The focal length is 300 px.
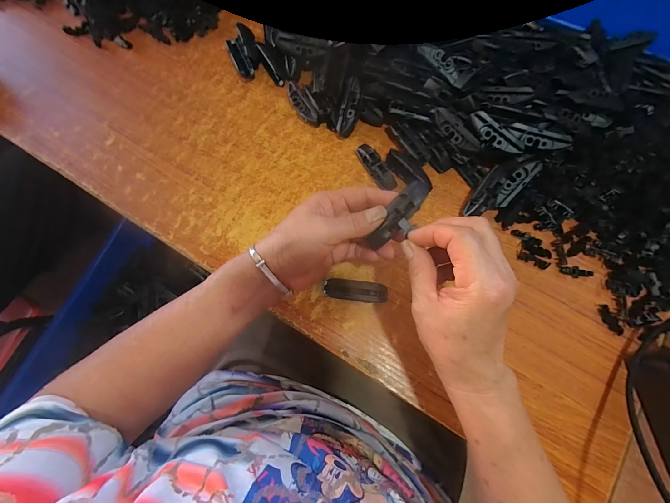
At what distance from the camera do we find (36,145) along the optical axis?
0.41 m

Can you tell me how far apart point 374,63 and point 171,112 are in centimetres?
29.0

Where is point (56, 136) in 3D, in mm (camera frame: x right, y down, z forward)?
(-386, -159, 418)

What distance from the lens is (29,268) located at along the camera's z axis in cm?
56.7

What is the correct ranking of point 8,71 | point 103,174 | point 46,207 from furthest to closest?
point 46,207 > point 8,71 > point 103,174

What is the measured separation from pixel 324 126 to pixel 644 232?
0.40 m

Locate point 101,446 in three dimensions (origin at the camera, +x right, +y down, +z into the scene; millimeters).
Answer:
(-172, 143, 223)

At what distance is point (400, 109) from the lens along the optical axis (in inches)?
15.17

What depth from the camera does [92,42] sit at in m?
0.46

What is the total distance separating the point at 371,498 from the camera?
8.83 inches

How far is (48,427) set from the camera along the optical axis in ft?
0.69

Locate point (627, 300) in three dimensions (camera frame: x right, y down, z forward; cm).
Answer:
(32.9, 5.5, 33.9)

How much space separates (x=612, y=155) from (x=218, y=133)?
497 mm

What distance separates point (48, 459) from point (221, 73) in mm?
471

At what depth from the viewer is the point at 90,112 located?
43.0cm

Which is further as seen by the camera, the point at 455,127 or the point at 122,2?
the point at 122,2

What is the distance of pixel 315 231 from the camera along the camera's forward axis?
253 millimetres

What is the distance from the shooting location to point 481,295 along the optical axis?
199 millimetres

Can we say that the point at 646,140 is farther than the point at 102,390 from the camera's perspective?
Yes

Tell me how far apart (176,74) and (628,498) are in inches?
29.24

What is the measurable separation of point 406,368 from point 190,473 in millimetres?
221

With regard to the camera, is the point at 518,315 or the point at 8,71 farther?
the point at 8,71

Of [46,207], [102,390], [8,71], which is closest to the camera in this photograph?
[102,390]
